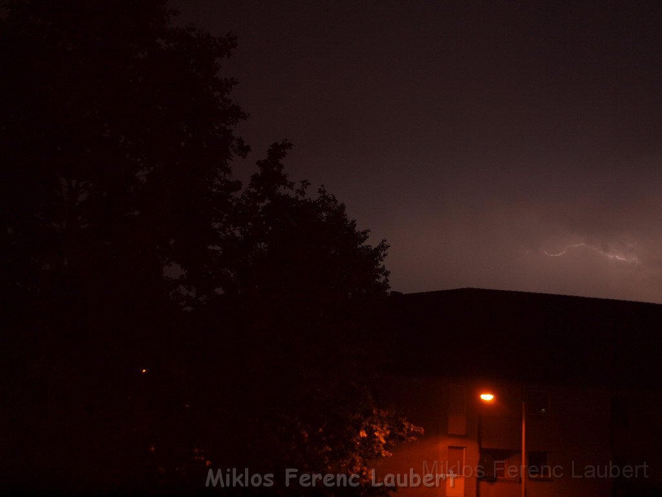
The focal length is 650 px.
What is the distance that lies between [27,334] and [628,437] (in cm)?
2660

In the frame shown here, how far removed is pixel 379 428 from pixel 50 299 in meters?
11.4

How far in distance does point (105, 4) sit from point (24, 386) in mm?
9397

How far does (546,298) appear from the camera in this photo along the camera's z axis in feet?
120

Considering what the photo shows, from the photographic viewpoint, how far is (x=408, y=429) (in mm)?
22922

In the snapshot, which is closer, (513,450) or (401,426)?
(401,426)

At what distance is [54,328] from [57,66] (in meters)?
6.00

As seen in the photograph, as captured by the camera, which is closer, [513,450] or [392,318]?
[513,450]

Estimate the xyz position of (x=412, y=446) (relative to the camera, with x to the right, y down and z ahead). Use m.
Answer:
(3.73, 9.00, 29.42)

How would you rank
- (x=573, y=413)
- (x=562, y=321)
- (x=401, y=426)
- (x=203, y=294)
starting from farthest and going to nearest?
(x=562, y=321) → (x=573, y=413) → (x=401, y=426) → (x=203, y=294)

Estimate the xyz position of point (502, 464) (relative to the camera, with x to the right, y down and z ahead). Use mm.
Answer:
(7906, 9961, 29734)

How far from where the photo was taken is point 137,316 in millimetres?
15141

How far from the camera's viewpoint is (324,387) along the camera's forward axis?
17.9 meters

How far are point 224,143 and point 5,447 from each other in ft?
29.9

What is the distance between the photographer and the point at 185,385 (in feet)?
50.6

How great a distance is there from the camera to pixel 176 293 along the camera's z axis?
52.9 feet

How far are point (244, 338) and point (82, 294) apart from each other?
437 cm

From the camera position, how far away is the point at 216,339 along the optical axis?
17000mm

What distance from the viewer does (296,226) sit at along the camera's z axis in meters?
19.5

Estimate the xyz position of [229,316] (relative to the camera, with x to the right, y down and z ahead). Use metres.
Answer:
(-2.70, 1.81, 17.25)

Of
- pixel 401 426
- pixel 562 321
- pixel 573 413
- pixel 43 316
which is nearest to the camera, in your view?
pixel 43 316

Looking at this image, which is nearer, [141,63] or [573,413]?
[141,63]

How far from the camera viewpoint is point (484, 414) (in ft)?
98.4
